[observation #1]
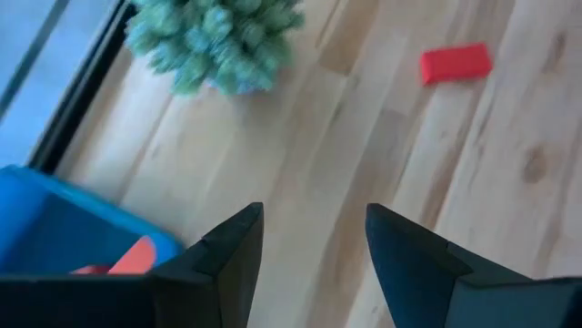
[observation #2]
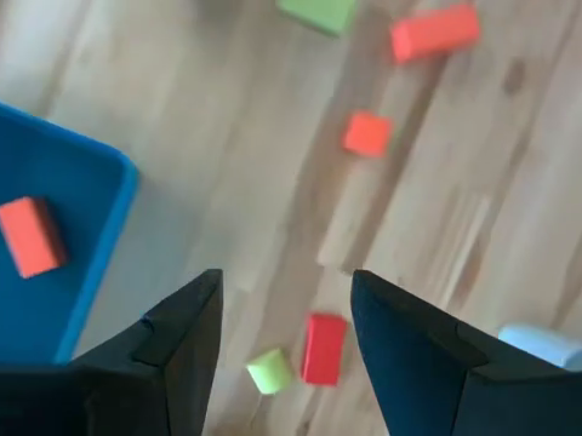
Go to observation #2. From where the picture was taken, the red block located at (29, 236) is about 29.6 centimeters away.
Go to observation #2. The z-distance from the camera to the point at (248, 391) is 36.0 centimeters.
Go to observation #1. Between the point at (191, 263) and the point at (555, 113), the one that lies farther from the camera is the point at (555, 113).
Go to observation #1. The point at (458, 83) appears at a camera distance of 30.2 centimeters.
